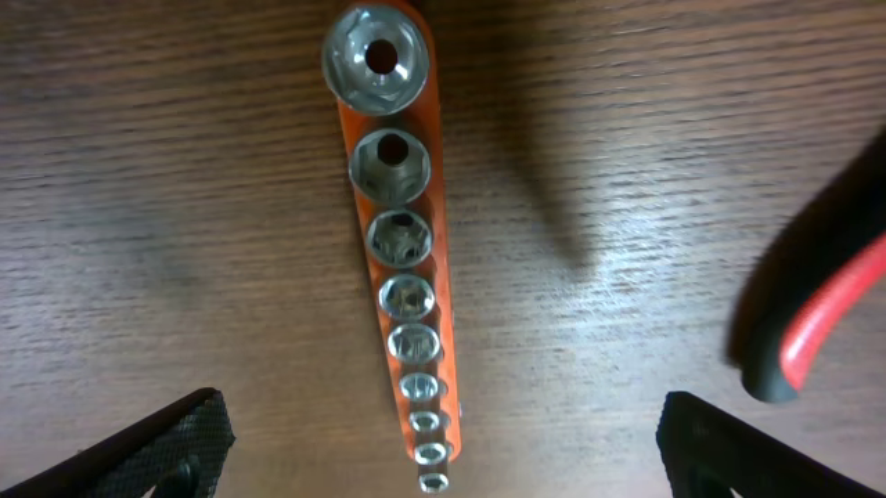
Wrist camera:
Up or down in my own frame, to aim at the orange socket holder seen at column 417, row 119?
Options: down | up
up
